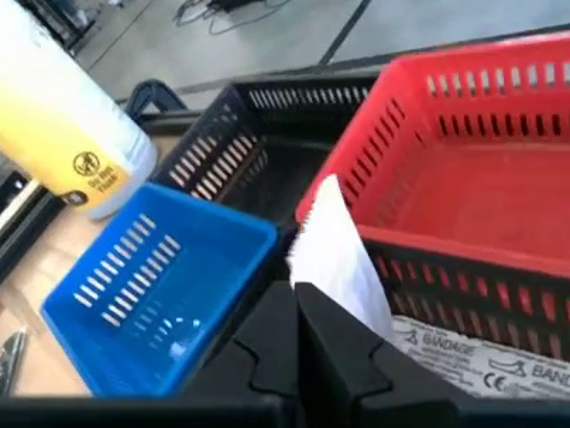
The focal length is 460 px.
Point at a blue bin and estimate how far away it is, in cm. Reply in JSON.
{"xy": [137, 307], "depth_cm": 32.5}
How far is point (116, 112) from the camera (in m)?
0.451
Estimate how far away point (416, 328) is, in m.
0.175
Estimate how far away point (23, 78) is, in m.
0.378
